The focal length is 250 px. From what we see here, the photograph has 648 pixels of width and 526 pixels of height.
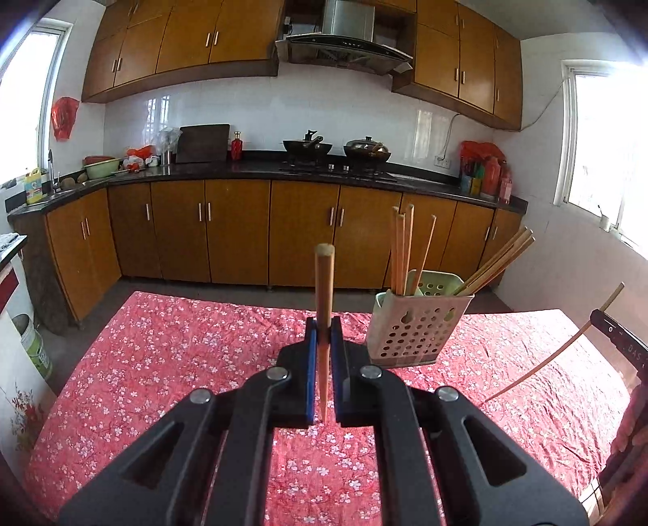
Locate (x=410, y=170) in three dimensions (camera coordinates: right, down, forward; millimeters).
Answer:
(712, -761, 1846)

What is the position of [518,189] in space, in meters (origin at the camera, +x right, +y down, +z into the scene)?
(1.647, -0.632, 1.548)

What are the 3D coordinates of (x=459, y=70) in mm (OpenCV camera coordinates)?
(976, -1387, 1168)

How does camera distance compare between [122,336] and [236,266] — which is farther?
[236,266]

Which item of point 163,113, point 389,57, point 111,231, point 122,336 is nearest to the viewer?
point 122,336

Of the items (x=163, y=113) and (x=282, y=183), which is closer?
(x=282, y=183)

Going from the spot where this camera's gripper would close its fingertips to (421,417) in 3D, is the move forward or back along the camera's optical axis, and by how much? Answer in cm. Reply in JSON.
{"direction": "back", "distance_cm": 6.6}

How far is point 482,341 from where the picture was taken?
0.418m

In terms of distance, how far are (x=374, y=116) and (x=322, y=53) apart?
64.8 centimetres

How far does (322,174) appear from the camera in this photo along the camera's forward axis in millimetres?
1316

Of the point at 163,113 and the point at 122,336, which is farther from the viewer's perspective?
the point at 163,113

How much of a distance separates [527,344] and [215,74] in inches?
84.30

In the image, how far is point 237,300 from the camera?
1465 mm

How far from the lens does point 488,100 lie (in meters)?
1.272

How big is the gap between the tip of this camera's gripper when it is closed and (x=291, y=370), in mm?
49

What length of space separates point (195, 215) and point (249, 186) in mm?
366

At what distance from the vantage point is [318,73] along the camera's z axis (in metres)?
1.450

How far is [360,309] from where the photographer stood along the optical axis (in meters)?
1.522

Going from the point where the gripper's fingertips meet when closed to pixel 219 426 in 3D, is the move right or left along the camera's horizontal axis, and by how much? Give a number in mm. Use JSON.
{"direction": "left", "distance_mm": 32}

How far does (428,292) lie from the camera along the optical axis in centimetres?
35.4

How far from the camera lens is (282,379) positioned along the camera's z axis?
0.075m

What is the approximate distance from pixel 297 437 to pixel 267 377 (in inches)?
9.27

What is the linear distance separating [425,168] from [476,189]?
475 mm

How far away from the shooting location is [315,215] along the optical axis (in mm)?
1384

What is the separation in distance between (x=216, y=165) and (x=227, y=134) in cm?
29.6

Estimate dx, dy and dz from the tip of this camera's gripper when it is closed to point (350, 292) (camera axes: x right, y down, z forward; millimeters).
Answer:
(189, 160, 1550)

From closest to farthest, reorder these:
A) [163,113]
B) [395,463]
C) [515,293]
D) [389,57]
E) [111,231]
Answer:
[395,463] → [389,57] → [111,231] → [163,113] → [515,293]
